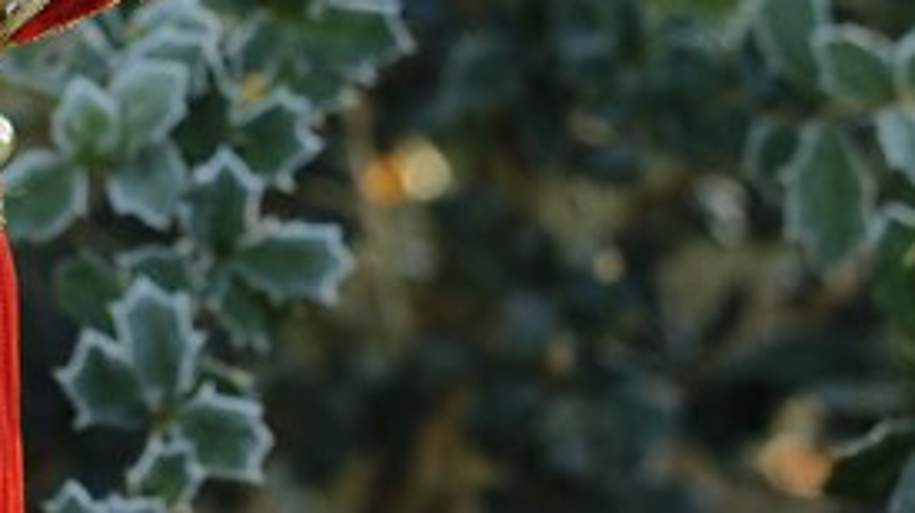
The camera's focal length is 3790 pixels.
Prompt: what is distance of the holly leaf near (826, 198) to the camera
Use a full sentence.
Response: Looking through the camera, the holly leaf near (826, 198) is about 75.7 cm away.

